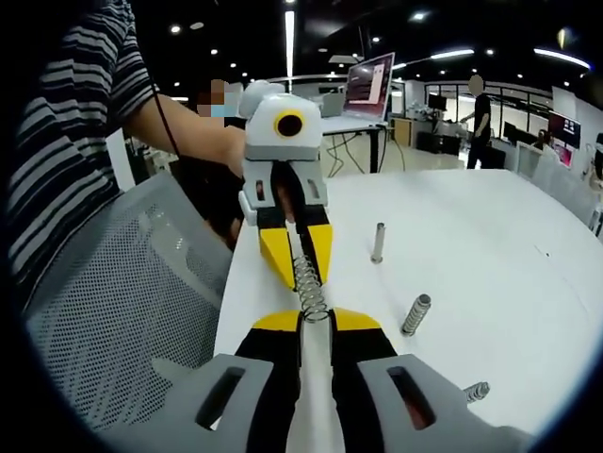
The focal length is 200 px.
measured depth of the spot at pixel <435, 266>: 23.9 centimetres
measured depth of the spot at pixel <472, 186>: 47.2 centimetres
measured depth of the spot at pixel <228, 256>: 30.9 centimetres
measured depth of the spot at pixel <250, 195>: 16.9 centimetres
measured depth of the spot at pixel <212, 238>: 29.1 centimetres
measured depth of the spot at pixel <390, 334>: 17.0 centimetres
